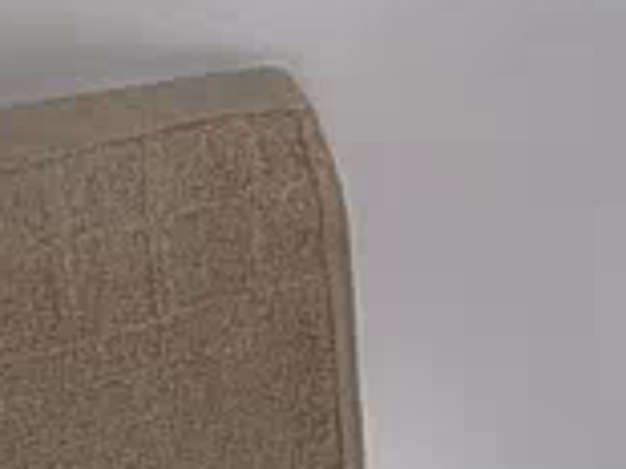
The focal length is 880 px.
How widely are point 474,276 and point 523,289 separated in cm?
2.5

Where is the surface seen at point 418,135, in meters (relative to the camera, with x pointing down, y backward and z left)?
(-0.034, -0.306, -0.034)

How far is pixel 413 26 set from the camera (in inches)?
11.87

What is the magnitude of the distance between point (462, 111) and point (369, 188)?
4.8cm

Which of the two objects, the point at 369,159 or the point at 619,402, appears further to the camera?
the point at 619,402

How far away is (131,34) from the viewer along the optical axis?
0.242m

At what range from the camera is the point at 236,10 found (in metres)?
0.261

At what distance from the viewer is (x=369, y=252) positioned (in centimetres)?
29.9

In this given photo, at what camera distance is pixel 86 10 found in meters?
0.234

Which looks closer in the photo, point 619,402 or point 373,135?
point 373,135

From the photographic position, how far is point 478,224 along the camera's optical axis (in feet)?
1.069

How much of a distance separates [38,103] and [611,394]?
259 millimetres

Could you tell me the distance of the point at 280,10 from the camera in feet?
0.887

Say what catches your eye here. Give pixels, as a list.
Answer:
- towel [78, 398]

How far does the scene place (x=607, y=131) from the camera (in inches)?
14.18

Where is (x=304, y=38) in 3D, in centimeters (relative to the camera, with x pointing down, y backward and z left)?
(-6.2, -27.7, 0.3)

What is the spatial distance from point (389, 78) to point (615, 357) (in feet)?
0.508
